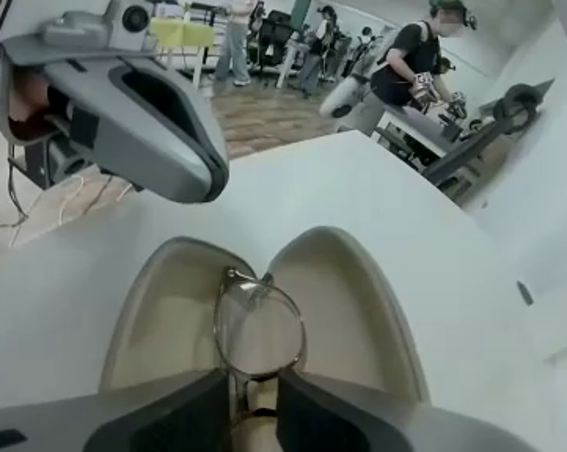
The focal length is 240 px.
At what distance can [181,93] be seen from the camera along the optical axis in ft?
0.429

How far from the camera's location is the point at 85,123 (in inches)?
3.25

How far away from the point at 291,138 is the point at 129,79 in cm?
250.0

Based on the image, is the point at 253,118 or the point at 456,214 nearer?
the point at 456,214

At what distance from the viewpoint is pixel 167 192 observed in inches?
4.15

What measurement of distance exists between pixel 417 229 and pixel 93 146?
37.6 cm

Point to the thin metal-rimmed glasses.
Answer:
[259, 327]

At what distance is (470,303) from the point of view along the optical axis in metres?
0.265

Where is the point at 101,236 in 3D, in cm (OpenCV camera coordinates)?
(-14.3, 0.5, 15.6)

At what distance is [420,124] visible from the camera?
1441 mm

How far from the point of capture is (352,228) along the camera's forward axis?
0.274m

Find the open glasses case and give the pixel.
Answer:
(349, 305)

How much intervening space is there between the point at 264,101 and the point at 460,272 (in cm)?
336.7

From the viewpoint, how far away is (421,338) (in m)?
0.199

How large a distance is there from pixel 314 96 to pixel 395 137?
11.045ft

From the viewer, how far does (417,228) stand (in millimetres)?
335

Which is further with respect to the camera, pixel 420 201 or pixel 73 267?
pixel 420 201

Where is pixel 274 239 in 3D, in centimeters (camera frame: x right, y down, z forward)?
(-0.9, 1.2, 21.8)

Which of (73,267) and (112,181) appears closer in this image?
(73,267)
